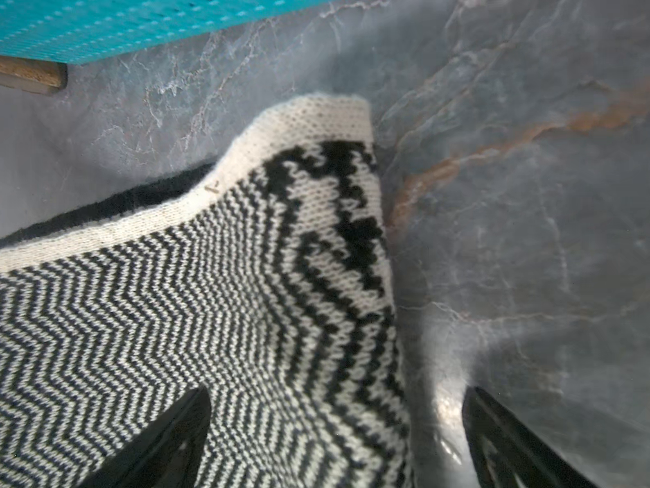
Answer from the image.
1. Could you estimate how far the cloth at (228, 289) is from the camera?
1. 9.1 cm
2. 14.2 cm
2
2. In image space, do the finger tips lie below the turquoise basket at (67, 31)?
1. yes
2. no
1
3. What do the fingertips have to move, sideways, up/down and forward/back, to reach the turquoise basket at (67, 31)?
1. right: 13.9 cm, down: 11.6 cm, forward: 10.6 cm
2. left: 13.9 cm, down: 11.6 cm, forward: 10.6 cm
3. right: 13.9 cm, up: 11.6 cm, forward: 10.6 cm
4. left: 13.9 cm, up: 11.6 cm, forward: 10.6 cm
4
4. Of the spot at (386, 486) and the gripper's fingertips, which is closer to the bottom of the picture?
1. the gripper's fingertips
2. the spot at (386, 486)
2
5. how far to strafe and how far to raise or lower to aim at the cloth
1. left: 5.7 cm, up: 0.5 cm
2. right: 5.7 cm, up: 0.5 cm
1
